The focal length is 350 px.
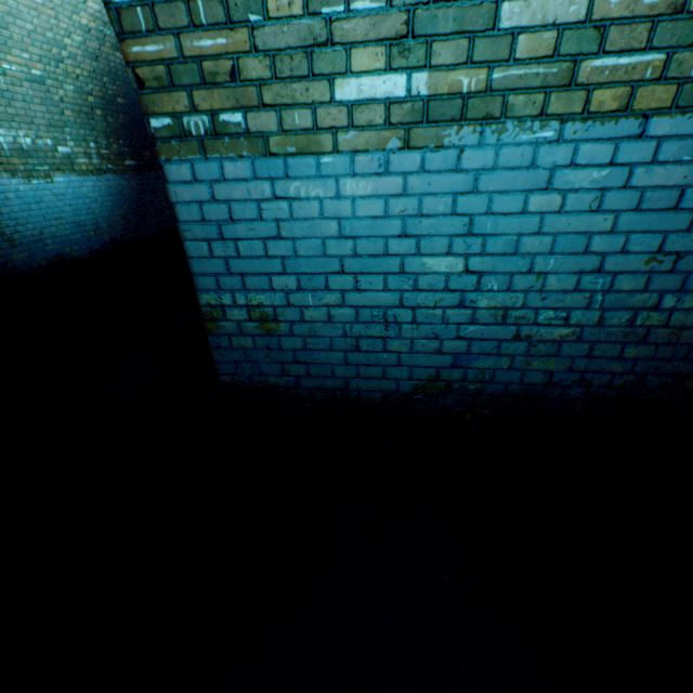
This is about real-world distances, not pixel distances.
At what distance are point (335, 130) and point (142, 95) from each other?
0.87 meters

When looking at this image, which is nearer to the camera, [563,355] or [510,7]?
[510,7]

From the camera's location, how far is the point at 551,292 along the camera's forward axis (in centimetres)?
174

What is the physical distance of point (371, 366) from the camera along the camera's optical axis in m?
2.07

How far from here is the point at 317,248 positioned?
1.78 metres

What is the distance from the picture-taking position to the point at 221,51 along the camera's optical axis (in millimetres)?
1420

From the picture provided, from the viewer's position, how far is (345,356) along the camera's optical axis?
2057mm

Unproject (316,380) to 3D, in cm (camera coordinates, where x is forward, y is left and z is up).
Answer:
(216, 19, -21)

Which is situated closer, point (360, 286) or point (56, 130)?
point (360, 286)

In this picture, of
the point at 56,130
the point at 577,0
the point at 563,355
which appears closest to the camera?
the point at 577,0

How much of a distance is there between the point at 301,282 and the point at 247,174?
567 millimetres

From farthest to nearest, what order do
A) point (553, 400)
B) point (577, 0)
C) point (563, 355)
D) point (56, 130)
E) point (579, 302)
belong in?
point (56, 130) > point (553, 400) > point (563, 355) > point (579, 302) > point (577, 0)

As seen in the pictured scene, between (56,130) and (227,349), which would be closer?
(227,349)

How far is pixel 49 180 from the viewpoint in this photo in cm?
573

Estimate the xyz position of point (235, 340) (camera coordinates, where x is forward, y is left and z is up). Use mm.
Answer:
(2100, 673, 36)

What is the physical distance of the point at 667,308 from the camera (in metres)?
1.70

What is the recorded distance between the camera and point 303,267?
6.02 feet

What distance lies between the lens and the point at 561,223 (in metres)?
1.58

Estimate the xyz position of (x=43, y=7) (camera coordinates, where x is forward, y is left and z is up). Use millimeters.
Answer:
(4773, 4169, 4676)

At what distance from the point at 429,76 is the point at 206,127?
3.24 feet

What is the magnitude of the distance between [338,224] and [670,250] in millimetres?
1533

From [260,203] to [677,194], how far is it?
1.85 metres

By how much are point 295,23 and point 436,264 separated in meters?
1.14
